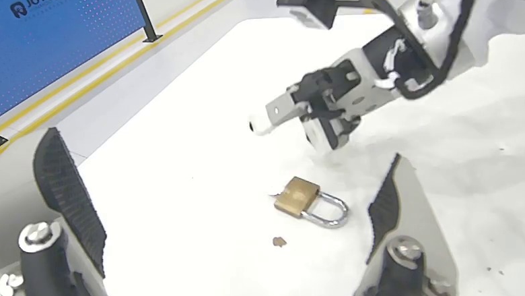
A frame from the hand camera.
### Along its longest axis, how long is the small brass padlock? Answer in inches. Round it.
3

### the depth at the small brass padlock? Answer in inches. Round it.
14

